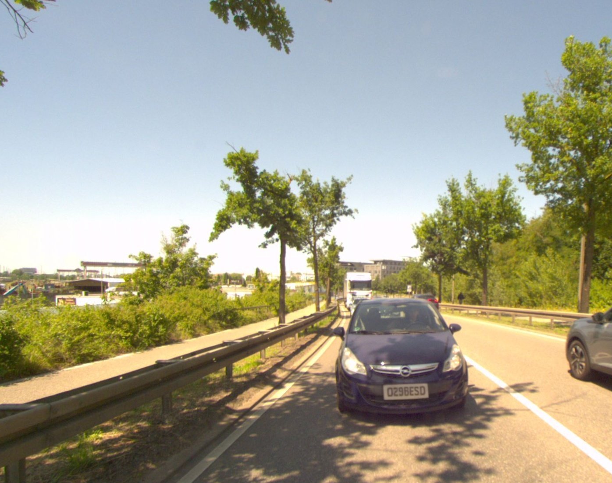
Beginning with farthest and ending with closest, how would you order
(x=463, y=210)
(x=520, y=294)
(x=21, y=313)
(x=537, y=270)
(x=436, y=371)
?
(x=520, y=294) > (x=537, y=270) > (x=463, y=210) > (x=21, y=313) > (x=436, y=371)

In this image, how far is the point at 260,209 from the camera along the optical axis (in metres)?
13.5

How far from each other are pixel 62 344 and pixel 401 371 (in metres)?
7.57

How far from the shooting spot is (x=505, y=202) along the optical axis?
24019 millimetres

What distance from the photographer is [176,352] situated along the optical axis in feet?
38.4

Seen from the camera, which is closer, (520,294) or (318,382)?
(318,382)

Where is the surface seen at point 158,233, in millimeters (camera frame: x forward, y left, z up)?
(21663, 6776, 248)

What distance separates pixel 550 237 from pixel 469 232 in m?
16.7

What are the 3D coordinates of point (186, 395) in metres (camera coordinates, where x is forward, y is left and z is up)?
(4.92, 1.36, -1.83)

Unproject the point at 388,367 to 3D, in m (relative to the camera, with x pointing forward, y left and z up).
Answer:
(4.46, -0.98, -1.47)

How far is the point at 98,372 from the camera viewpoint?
8.86 m

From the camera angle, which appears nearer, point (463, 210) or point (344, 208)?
point (463, 210)

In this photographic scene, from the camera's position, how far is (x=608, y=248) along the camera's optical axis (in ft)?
102

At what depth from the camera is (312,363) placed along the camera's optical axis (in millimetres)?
9705

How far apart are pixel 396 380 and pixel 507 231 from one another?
74.7ft

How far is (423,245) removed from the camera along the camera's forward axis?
3578 centimetres

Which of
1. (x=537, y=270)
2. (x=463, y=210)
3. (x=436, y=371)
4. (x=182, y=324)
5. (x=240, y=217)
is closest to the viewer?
(x=436, y=371)

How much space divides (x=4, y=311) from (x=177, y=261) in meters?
9.73

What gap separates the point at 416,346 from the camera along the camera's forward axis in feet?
16.3

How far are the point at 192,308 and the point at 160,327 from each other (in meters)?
3.53

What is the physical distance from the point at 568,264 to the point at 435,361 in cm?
3249

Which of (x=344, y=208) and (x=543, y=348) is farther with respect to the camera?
(x=344, y=208)

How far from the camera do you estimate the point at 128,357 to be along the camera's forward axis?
1067 centimetres
